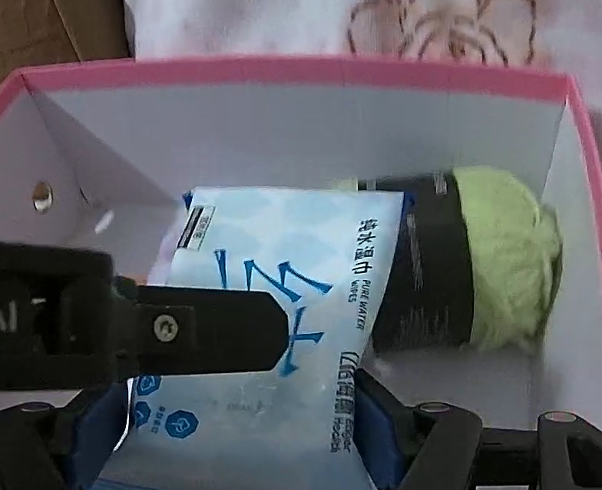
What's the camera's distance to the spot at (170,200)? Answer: Roughly 32.6 cm
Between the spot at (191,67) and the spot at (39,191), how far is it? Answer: Roughly 12.2 cm
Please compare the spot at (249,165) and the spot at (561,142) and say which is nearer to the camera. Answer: The spot at (561,142)
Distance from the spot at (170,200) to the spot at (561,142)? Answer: Roughly 21.2 cm
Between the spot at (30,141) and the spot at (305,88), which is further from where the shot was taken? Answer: The spot at (30,141)
